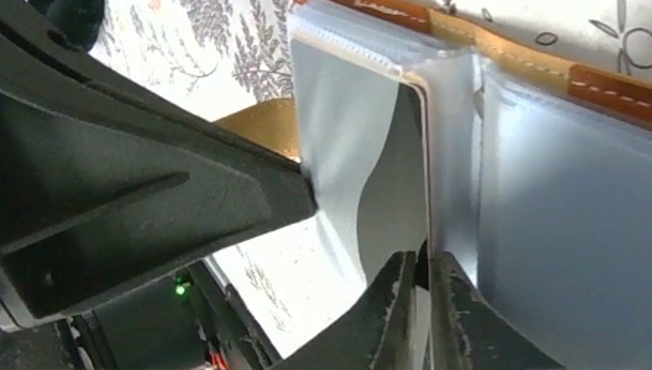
[request] Let me know the depth of the point at 449,108.
[1] 18.7 cm
[2] 12.3 cm
[reply] 2
[request] Does the point at 284,309 fall at a range of less than 80 cm from the camera?
[1] No
[2] Yes
[reply] 2
[request] Is the distance from the camera to the point at 171,53 smaller than the distance from the camera to the point at 334,18?
[1] No
[2] Yes
[reply] 1
[request] Quick one: depth of the point at 81,259?
[1] 18.5 cm
[2] 9.3 cm
[reply] 1
[request] Tell me how far into the scene the point at 148,168 sits, measured from the camera.
[1] 17.4 cm
[2] 36.0 cm
[reply] 1
[request] Is the point at 143,78 less than 90 cm from the camera?
[1] No
[2] Yes
[reply] 2
[request] Please give distance of the point at 171,53 from the point at 81,259.
[1] 16.5 cm
[2] 11.2 cm
[3] 7.7 cm
[4] 5.2 cm
[reply] 1
